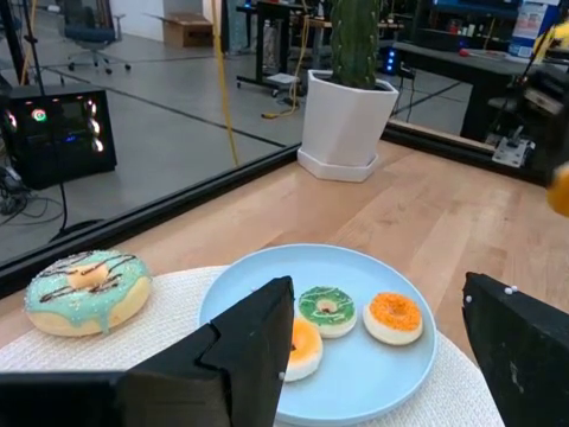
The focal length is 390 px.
Question: Depth estimate for the light blue plate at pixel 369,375, please.
A: 0.795 m
B: 0.476 m
C: 0.285 m
Answer: C

Question: Give the lateral move that would center the gripper on the green-iced donut at pixel 327,306.
A: 0.021 m to the right
B: 0.021 m to the left
Answer: B

Question: Which way is the orange donut at pixel 392,319 from the fingertips, left or right, and how far?
A: 0.032 m to the left
B: 0.032 m to the right
Answer: B

Question: Up or down, going by the wrist camera, to point the end effector at the green-iced donut at pixel 327,306?
A: down
B: up
Answer: A

Question: I'd like to know the vertical offset, gripper frame, from my fingers' line to the light blue plate.
A: 0.152 m down
B: 0.152 m up
Answer: A

Question: Would a 0.09 m advance of the TCP along its approach vector fall short of the orange donut at pixel 392,319?
A: Yes
B: No
Answer: A

